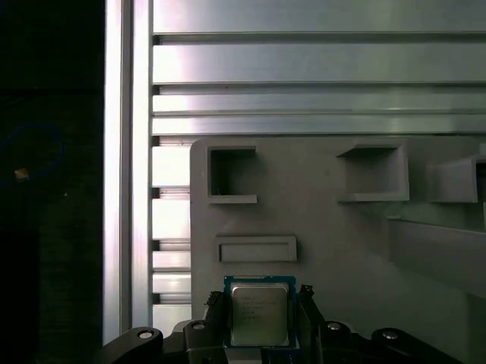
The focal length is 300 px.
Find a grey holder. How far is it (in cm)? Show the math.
Position in the image: (377, 162)
Edges: (372, 138), (374, 200)
Span in pixels = sqrt((374 - 372)^2 + (200 - 138)^2) = 62 px
True span ≈ 4.0 cm
Depth = focal length * true span / span in pixels = 300 * 4.0 / 62 = 19.4 cm
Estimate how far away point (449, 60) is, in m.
0.233
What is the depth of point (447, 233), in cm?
15.5
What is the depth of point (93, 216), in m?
1.083
